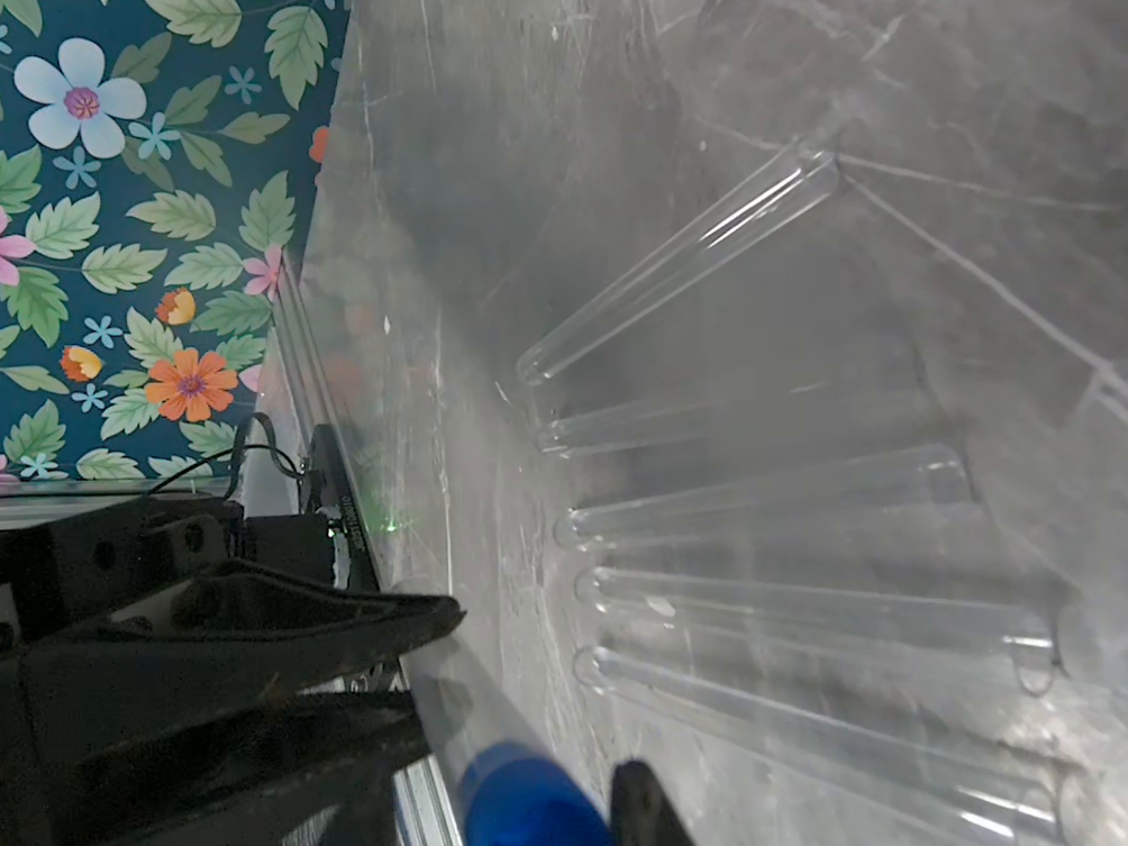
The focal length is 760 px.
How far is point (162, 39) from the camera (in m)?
0.590
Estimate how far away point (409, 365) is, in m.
0.422
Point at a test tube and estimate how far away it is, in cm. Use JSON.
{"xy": [799, 179], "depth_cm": 19.8}
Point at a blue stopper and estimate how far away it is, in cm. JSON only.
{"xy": [537, 829], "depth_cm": 8.3}
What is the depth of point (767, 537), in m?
0.203
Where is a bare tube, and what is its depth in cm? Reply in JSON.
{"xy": [987, 806], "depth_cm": 15.3}
